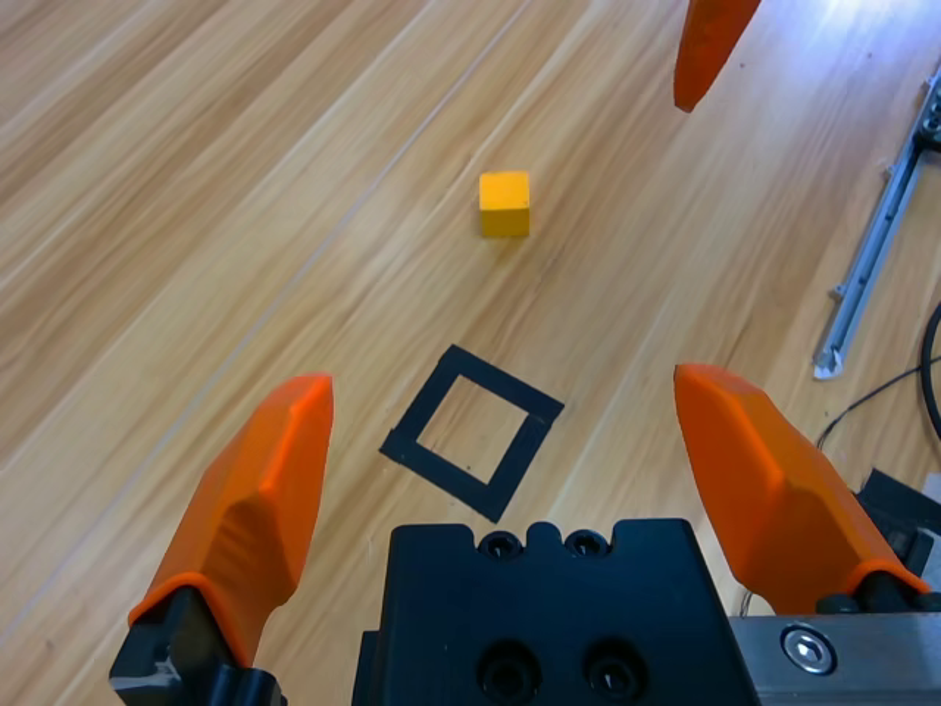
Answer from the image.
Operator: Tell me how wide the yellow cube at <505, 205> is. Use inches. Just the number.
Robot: 1.6
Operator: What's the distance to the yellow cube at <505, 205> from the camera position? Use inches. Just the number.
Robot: 18.5
